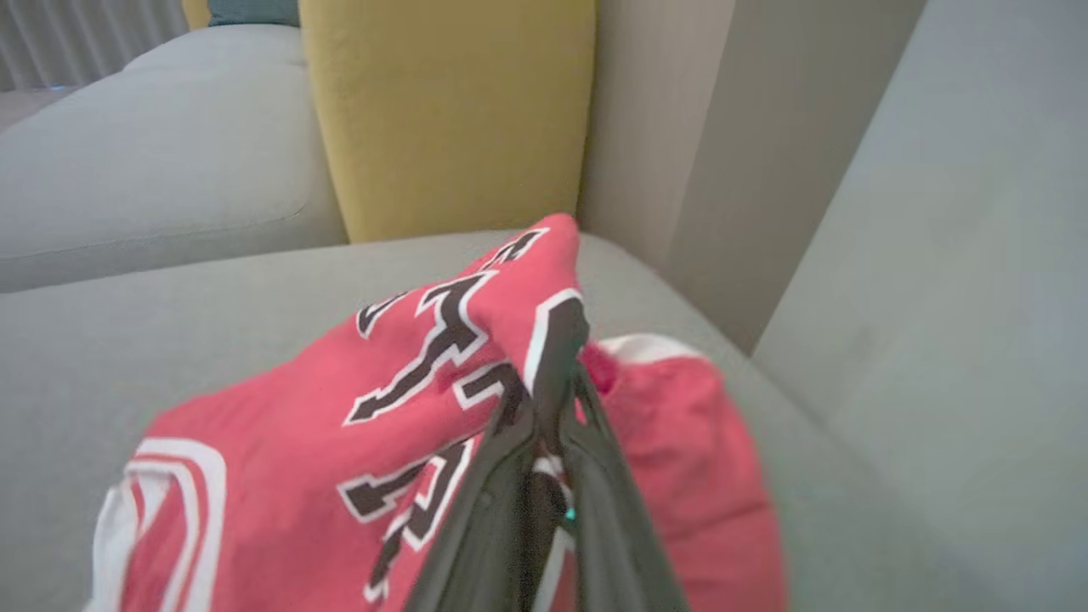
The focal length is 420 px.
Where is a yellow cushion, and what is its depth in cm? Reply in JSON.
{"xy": [450, 110], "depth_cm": 43.2}
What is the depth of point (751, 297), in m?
0.568
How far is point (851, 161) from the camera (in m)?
0.478
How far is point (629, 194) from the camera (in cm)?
49.1
